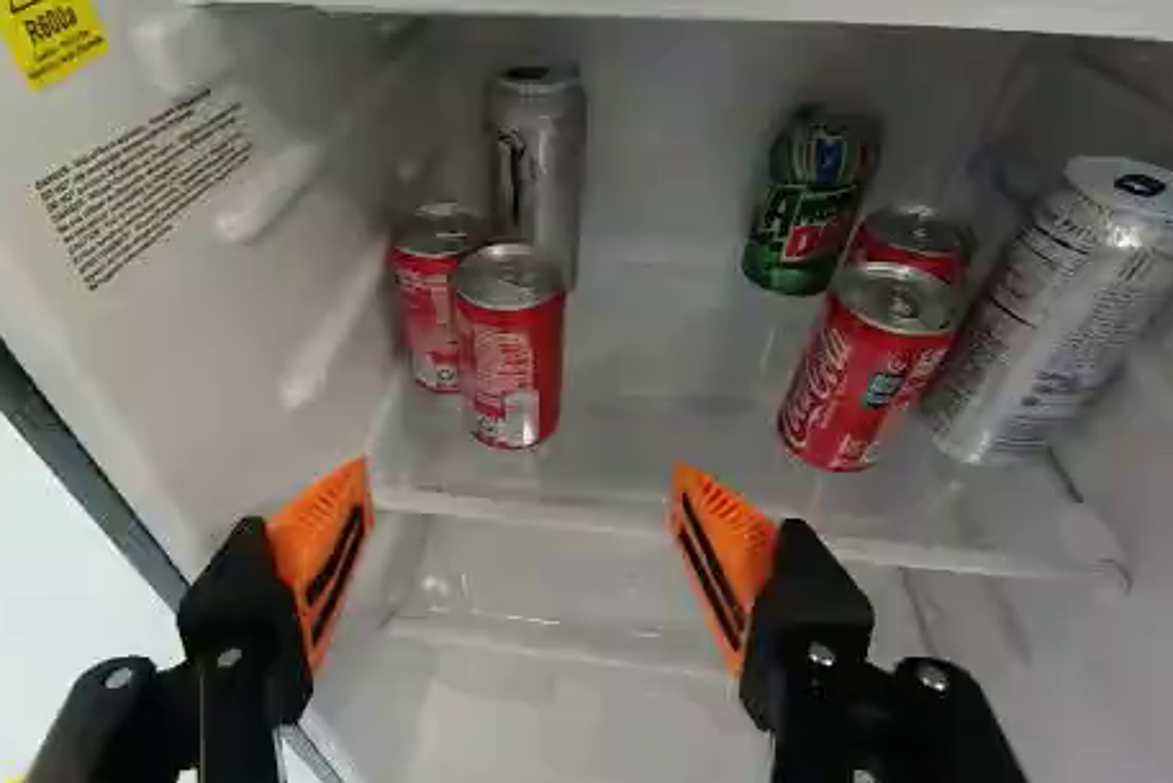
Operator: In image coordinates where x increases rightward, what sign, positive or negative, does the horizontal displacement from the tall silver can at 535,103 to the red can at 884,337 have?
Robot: positive
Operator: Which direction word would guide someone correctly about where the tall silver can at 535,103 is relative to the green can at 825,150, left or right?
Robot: left
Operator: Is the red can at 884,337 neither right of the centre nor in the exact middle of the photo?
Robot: no
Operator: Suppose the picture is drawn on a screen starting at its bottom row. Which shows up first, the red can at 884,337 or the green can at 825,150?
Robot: the red can
